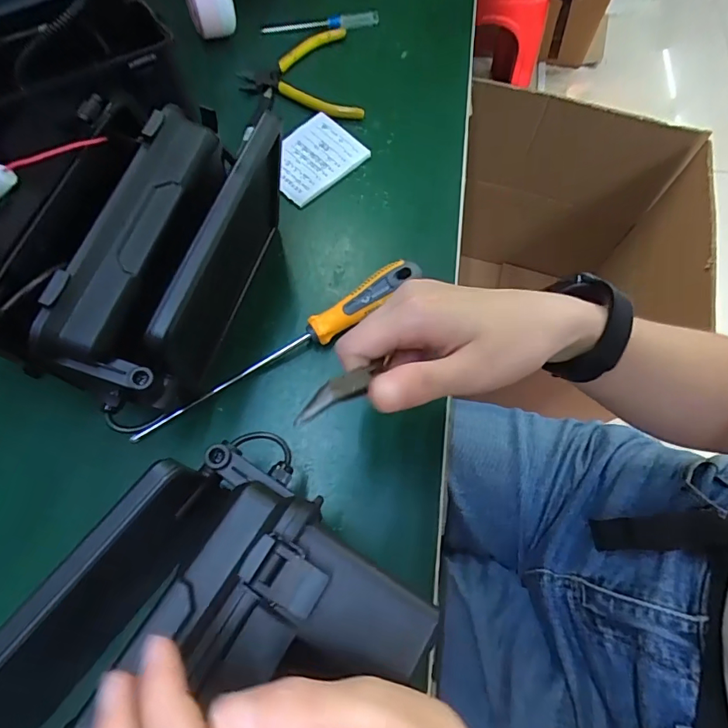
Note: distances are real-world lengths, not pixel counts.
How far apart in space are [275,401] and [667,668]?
325 mm

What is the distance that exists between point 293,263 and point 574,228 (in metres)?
0.823

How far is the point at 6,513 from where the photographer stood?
1.042ft

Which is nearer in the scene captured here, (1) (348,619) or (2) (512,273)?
(1) (348,619)

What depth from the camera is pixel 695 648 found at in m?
0.310

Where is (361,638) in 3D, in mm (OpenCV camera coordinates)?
(-1, 120, 202)

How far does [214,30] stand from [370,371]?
431 mm

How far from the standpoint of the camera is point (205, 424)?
330 mm

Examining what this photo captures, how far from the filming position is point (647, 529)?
0.358m

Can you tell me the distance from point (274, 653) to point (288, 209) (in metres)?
0.329

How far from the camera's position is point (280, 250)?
38.6 cm

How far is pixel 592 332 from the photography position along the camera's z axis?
25.4cm

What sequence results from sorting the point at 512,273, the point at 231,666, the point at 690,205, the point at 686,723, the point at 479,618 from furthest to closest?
the point at 512,273 > the point at 690,205 > the point at 479,618 > the point at 686,723 > the point at 231,666

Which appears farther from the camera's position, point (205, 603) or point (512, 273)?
point (512, 273)

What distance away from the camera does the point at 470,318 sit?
0.229 metres

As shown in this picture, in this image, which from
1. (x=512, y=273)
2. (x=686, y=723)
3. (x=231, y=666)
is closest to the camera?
(x=231, y=666)

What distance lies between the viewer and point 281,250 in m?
0.386

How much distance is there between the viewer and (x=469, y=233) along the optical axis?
1060 millimetres

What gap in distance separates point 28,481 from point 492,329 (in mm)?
328

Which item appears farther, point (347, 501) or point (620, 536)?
point (620, 536)

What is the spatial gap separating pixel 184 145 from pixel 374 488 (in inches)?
9.88

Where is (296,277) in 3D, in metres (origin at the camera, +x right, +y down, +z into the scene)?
(-0.057, -0.073, 0.390)

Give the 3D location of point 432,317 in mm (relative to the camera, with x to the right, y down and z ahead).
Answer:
(34, -23, 226)
